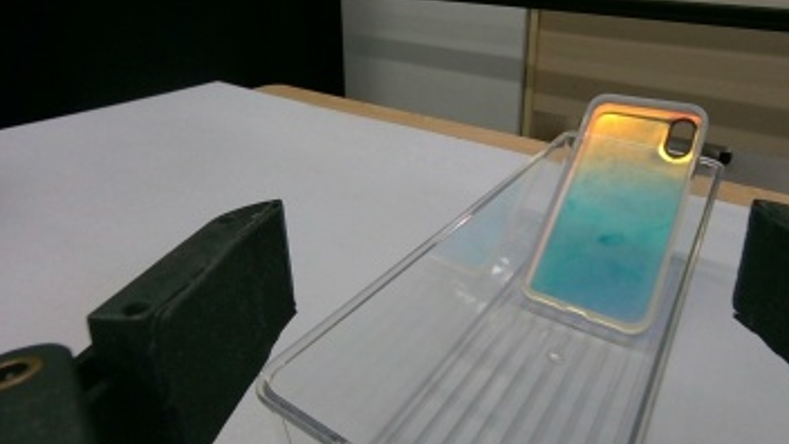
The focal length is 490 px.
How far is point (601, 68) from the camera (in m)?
1.438
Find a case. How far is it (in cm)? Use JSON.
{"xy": [435, 373], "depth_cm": 22.9}
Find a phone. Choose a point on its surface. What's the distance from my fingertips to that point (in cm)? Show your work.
Where the fingertips would meet: at (508, 216), depth ≈ 11.2 cm
Phone: at (604, 247), depth ≈ 27.8 cm
Forward = object depth − fingertip depth = 27.8 − 11.2 = 16.6 cm
Right of the fingertips ≈ 6.8 cm
Down from the fingertips ≈ 2.8 cm
Distance = √(forward² + right² + down²) = √(16.6² + 6.8² + 2.8²) = 18.2 cm
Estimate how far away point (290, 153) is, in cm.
46.8
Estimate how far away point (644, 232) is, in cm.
27.6
